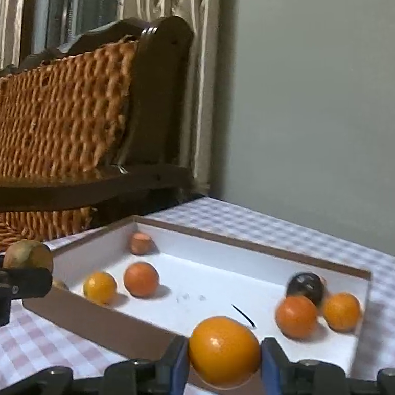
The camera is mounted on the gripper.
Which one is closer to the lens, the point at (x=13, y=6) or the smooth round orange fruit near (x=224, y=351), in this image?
The smooth round orange fruit near (x=224, y=351).

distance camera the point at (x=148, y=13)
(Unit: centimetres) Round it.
86 centimetres.

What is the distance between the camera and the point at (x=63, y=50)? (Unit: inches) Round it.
46 inches.

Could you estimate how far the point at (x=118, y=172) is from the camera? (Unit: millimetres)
722 millimetres.

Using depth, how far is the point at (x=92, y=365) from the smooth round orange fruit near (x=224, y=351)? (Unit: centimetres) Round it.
21 centimetres.

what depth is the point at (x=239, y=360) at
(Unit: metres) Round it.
0.13 metres.

